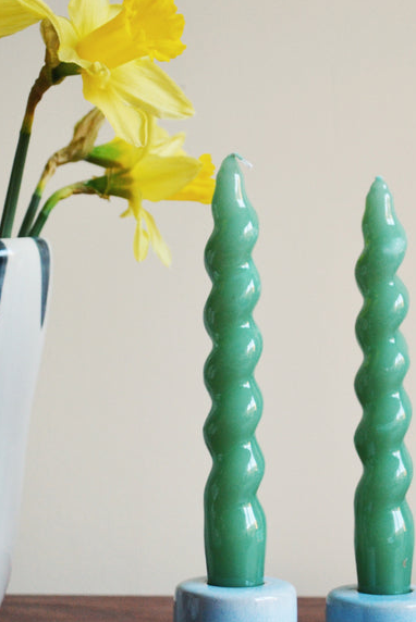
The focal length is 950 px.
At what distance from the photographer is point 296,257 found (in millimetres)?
1073

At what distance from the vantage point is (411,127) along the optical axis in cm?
107

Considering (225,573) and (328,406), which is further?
(328,406)

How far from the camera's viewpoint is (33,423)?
1.09 m

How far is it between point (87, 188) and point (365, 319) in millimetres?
185

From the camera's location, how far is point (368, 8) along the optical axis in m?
1.08

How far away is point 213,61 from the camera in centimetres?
108

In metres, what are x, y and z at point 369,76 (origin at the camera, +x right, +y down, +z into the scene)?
(0.18, -0.26, 1.08)

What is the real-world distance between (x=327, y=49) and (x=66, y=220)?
351 mm

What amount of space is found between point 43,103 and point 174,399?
366mm

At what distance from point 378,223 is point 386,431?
0.38 feet

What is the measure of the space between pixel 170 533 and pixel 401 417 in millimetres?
598

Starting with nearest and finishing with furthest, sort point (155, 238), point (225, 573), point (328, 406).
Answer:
point (225, 573) < point (155, 238) < point (328, 406)

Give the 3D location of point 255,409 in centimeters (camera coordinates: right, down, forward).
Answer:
(2, 5, 50)

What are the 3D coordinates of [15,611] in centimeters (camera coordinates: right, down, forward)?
(-15, 24, 76)

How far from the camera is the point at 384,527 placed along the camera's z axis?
52cm

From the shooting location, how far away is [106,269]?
1084 mm

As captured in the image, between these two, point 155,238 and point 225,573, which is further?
point 155,238

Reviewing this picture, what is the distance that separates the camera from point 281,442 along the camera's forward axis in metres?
1.07

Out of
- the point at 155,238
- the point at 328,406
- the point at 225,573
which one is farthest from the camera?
the point at 328,406

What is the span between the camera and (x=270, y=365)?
42.2 inches

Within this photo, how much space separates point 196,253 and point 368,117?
0.81 feet
